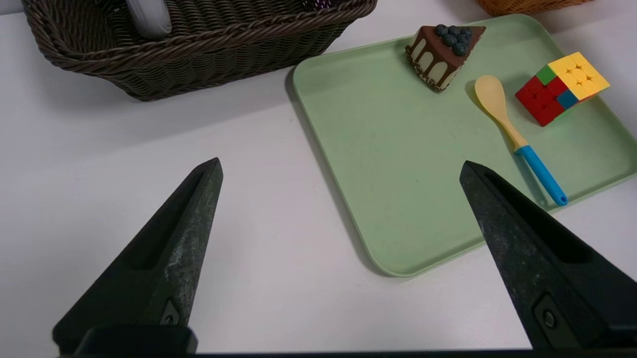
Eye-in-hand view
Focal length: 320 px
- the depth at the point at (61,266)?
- about 27.4 centimeters
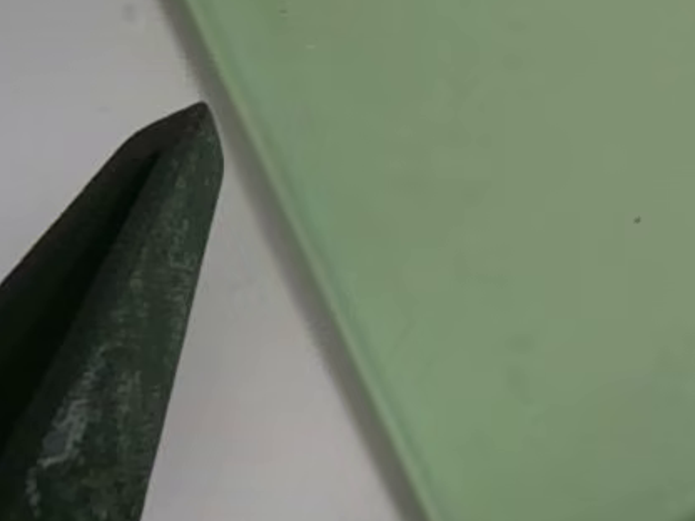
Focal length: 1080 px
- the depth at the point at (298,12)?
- about 30.6 centimeters
